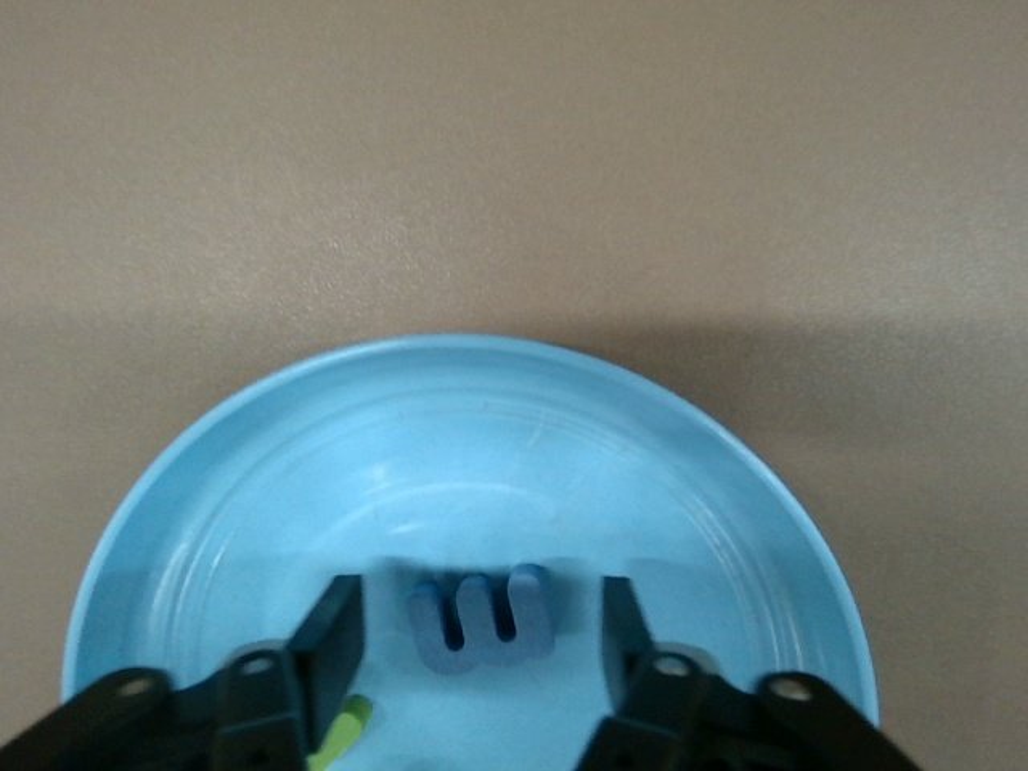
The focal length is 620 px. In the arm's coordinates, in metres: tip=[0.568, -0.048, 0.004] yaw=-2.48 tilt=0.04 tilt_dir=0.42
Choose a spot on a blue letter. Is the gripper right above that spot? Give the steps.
Blue letter: pixel (481, 614)
Spot straight below the gripper: (480, 627)
Offset right in the picture ≈ 0.000 m
Offset up in the picture ≈ 0.005 m
Picture right, in the arm's axes = (cos(yaw), sin(yaw)) = (cos(-2.48), sin(-2.48)) = (-0.789, -0.614)
Picture up, in the arm's axes = (-sin(yaw), cos(yaw)) = (0.614, -0.789)
Move = offset right × picture right + offset up × picture up = 0.000 × (-0.789, -0.614) + 0.005 × (0.614, -0.789) = (0.003, -0.004) m
Target = tip + move = (0.568, -0.048) + (0.003, -0.004) = (0.571, -0.052) m
Distance to move = √(0.003² + (-0.004)²) = 0.005 m
Lined up (within 0.02 m)? 0.005 < 0.02, so yes
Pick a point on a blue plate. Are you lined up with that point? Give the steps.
Blue plate: pixel (481, 436)
Spot straight below the gripper: (480, 627)
Offset right in the picture ≈ 0.001 m
Offset up in the picture ≈ 0.050 m
Picture right, in the arm's axes = (cos(yaw), sin(yaw)) = (cos(-2.48), sin(-2.48)) = (-0.789, -0.614)
Picture up, in the arm's axes = (-sin(yaw), cos(yaw)) = (0.614, -0.789)
Move = offset right × picture right + offset up × picture up = 0.001 × (-0.789, -0.614) + 0.050 × (0.614, -0.789) = (0.030, -0.040) m
Target = tip + move = (0.568, -0.048) + (0.030, -0.040) = (0.598, -0.088) m
Distance to move = √(0.030² + (-0.040)²) = 0.050 m
Lined up (within 0.02 m)? 0.050 ≥ 0.02, so no
